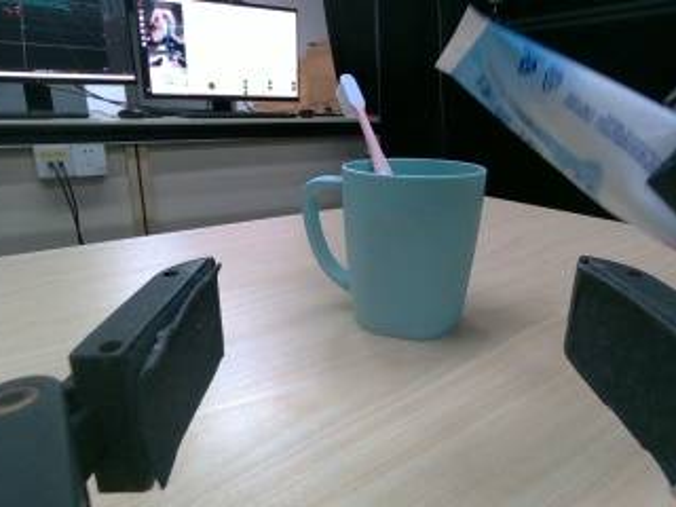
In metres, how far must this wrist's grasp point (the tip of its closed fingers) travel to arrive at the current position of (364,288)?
0.168

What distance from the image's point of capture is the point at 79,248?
0.458 meters

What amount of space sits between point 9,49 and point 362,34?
3.630ft

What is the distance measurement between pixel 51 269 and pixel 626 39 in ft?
4.319

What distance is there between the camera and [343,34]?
1.648m

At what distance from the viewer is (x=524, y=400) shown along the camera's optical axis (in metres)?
0.221

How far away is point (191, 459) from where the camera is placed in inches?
7.34

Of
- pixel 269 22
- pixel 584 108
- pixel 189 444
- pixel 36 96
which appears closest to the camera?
pixel 584 108

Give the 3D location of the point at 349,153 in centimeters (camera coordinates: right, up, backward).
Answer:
(4.8, 39.9, -182.2)

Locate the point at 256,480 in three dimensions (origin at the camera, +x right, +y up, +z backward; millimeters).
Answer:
(-31, -87, -176)

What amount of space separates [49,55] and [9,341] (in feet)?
5.029

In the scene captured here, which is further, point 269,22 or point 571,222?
point 269,22

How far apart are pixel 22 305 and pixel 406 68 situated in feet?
4.734

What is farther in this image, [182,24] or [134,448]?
[182,24]

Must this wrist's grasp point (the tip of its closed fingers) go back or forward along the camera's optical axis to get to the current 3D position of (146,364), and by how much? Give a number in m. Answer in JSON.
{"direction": "back", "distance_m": 0.043}

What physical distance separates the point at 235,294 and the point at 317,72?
208.9cm

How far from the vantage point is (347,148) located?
5.936ft

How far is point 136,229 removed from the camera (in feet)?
4.652

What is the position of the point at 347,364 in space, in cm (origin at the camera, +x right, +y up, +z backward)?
(0.6, -6.2, -25.5)

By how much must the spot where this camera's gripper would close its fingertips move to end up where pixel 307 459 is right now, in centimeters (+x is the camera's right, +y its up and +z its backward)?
(-2.5, -7.6, -7.2)

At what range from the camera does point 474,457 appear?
0.185 meters

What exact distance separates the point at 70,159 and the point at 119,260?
3.284ft

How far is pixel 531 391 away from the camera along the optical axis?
22.7cm

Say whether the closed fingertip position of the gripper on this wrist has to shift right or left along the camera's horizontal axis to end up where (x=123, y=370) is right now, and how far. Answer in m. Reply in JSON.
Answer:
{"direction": "left", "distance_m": 0.043}

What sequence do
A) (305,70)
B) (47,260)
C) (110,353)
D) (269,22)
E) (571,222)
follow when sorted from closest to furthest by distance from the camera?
(110,353) < (47,260) < (571,222) < (269,22) < (305,70)

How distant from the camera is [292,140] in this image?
1625mm

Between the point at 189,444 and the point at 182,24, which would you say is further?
the point at 182,24
